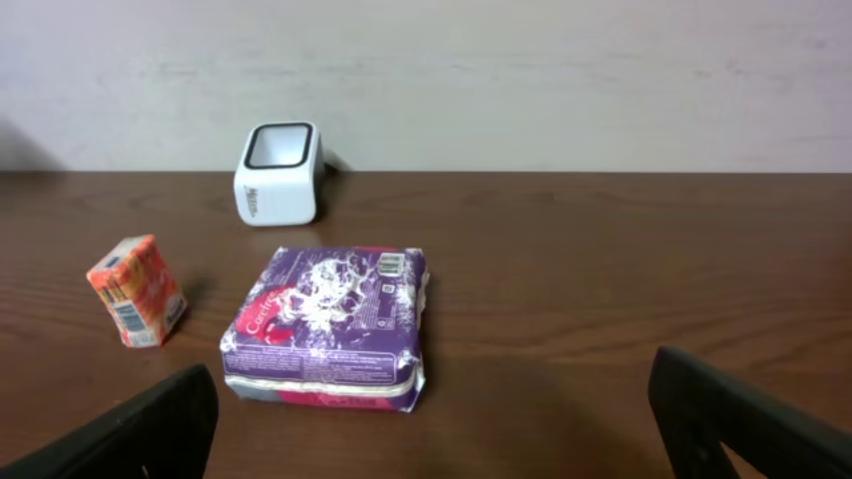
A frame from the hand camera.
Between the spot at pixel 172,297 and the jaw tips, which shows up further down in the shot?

the jaw tips

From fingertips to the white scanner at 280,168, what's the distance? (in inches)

16.3

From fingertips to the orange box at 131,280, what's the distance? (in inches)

11.6

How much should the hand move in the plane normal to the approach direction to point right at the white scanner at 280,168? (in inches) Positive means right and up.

(-6.1, -2.1)

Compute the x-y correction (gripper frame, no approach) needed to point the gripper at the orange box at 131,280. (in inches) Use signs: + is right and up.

(-8.2, -3.3)

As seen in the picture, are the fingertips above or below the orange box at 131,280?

below

